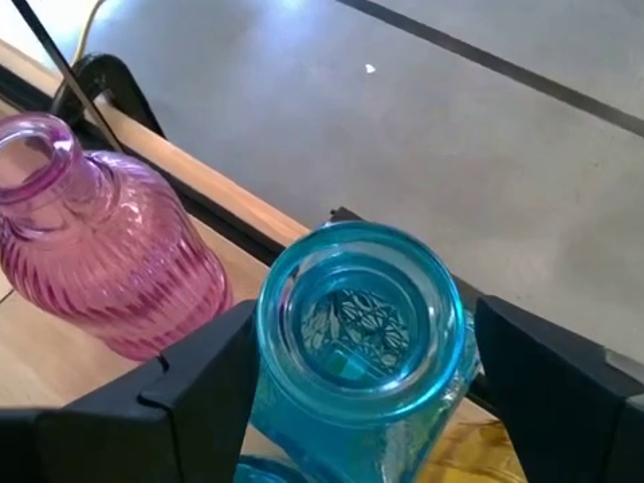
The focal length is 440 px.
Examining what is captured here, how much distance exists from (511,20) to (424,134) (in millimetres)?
672

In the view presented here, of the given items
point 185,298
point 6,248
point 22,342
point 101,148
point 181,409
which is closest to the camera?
point 181,409

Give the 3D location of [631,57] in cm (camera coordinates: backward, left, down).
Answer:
(-154.8, -112.4, -67.1)

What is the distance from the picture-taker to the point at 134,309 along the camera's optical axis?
0.156 metres

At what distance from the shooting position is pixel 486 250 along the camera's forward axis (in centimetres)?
124.0

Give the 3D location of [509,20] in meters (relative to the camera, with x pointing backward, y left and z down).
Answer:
(-1.642, -0.716, -0.844)

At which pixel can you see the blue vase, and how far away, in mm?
(360,334), 111 mm

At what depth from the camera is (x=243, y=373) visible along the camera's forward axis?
0.287 feet

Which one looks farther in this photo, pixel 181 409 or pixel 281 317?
pixel 281 317

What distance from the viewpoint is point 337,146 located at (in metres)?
1.407

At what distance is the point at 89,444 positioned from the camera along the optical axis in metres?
0.042

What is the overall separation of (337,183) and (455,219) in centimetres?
37.1

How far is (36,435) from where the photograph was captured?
3.5 centimetres

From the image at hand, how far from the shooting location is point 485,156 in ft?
4.502

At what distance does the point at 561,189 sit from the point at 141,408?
57.98 inches

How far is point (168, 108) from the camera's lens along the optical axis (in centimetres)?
149.7

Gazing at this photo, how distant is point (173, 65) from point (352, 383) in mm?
1718
